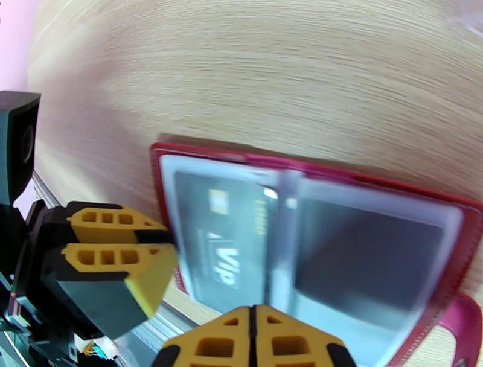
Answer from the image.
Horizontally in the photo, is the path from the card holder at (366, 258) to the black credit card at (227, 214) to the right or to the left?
left
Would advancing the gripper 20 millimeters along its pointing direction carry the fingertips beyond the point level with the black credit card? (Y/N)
N
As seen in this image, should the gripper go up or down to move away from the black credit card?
down
